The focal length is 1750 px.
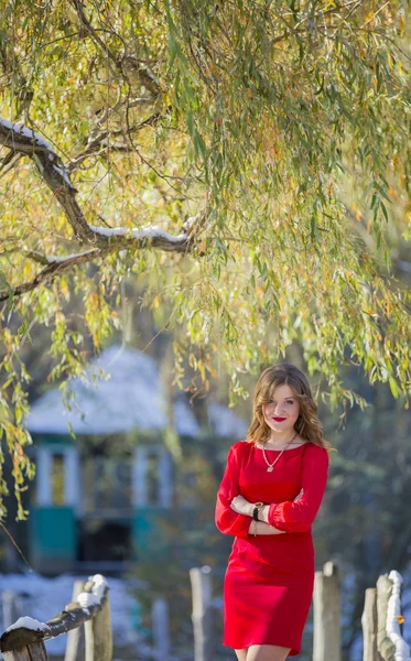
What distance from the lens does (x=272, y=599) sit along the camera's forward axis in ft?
21.8

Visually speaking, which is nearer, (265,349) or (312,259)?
(312,259)

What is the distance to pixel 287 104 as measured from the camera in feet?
24.8

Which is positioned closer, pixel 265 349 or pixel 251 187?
pixel 251 187

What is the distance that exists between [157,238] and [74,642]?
3178 millimetres

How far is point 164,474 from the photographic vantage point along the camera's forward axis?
35408 millimetres

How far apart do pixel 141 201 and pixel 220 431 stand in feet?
60.2

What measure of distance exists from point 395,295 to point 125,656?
16.1 metres

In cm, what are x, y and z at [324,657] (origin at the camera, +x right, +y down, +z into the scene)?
(83, 227, 1217)

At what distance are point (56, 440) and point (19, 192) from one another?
26.6m

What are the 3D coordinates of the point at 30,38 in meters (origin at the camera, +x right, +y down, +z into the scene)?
(-0.79, -1.32, 7.88)

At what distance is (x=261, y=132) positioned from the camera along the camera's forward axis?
752 centimetres

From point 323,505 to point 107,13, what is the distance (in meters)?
17.2

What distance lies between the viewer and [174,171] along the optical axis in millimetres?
10080

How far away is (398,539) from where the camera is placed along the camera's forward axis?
24320 millimetres

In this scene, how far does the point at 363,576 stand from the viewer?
24.0 m

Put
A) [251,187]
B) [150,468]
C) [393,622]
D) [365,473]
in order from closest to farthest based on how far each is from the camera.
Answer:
[251,187] → [393,622] → [365,473] → [150,468]

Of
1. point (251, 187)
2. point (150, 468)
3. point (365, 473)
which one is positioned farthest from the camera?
point (150, 468)

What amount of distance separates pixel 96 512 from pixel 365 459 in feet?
36.9

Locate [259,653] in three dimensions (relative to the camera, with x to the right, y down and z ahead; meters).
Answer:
(0.20, 1.22, 6.61)

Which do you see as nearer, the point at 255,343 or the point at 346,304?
the point at 346,304

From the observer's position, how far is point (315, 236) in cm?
753

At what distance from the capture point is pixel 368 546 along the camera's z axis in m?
26.0
